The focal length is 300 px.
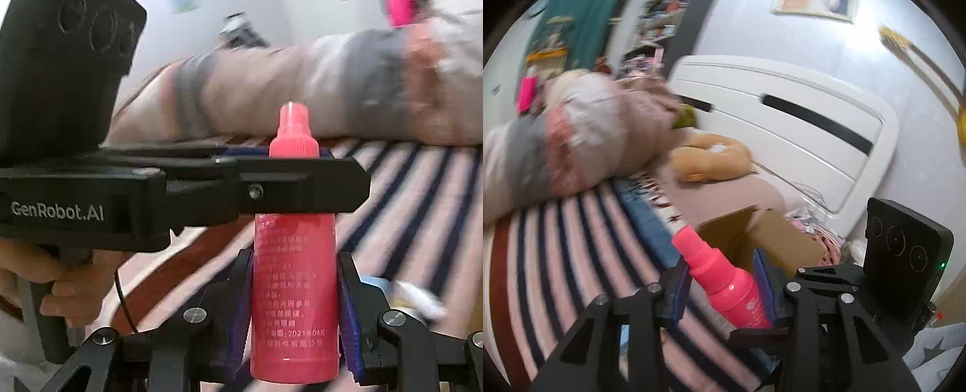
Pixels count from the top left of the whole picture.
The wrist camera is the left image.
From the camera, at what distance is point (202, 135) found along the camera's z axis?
38.68 inches

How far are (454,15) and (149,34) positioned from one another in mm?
2477

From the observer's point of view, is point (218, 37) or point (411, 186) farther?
point (218, 37)

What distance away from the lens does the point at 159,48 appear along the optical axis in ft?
7.78

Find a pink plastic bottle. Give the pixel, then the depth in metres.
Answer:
[293,266], 0.100 metres

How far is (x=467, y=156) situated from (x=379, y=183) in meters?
0.21

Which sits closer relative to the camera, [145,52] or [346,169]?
[346,169]

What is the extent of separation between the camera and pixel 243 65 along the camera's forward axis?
0.77m

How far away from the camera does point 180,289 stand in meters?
0.45

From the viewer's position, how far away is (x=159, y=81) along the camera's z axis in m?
0.92

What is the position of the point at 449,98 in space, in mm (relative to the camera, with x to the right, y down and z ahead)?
(392, -188, 460)

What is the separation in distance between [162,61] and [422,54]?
2.39 meters

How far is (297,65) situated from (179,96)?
0.40 meters

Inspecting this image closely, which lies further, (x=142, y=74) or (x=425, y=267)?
(x=142, y=74)

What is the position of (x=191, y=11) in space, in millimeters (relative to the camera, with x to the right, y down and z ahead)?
(-535, -1709, 2458)

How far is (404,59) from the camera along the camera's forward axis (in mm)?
505

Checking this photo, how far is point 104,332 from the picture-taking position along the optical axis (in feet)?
0.24

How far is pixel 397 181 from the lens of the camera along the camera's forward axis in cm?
50.5
